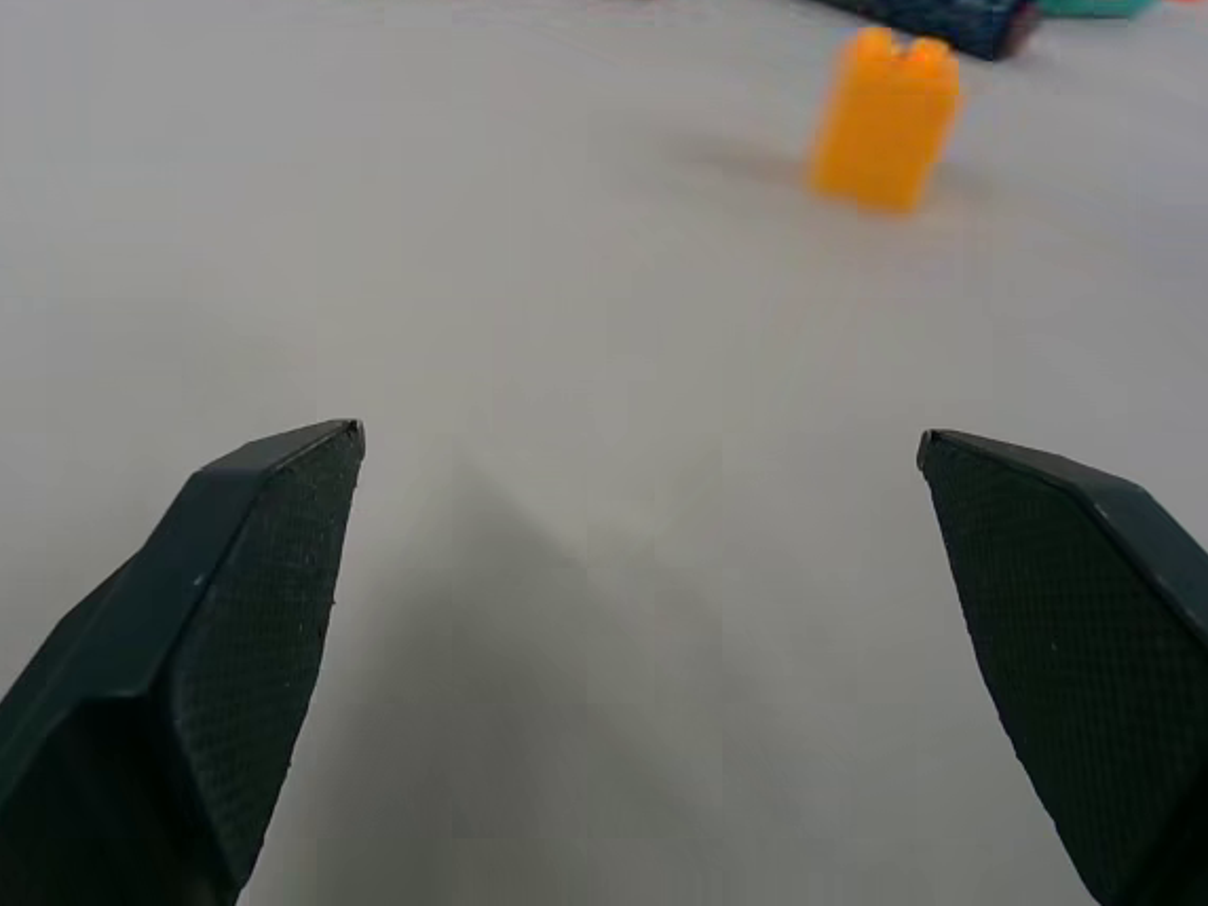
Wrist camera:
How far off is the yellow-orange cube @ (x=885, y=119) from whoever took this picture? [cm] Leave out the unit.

23.3

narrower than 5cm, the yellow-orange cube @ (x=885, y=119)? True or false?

true

